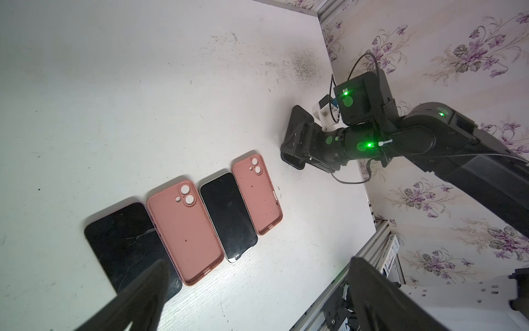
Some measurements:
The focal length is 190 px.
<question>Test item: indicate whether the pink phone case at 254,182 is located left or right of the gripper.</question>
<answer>Left</answer>
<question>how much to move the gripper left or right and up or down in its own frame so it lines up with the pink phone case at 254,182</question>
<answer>Left: 0.6 inches; down: 4.9 inches</answer>
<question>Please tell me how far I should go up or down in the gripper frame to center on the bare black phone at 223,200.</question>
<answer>Down: 4.9 inches</answer>
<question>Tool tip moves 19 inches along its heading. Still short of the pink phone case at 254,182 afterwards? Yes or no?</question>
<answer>No</answer>
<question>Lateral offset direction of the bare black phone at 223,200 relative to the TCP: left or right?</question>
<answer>Left</answer>
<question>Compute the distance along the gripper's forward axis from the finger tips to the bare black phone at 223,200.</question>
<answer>Around 8.5 inches</answer>
